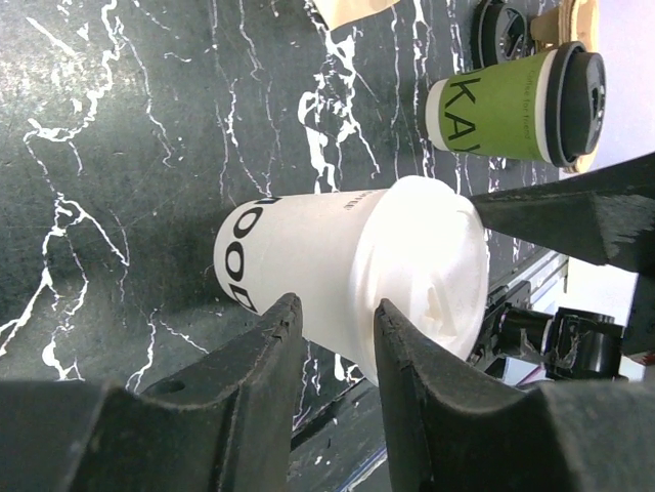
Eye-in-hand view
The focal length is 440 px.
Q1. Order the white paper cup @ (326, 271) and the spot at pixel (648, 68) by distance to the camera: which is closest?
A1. The white paper cup @ (326, 271).

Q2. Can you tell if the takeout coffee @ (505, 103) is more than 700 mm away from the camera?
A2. Nope.

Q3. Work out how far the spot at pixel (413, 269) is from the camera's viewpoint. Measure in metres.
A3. 0.169 m.

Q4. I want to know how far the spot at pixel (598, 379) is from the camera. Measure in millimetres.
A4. 432 mm.

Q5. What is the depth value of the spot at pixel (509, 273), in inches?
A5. 22.2 in.

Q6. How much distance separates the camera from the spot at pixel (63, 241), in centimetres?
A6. 18.4 cm.

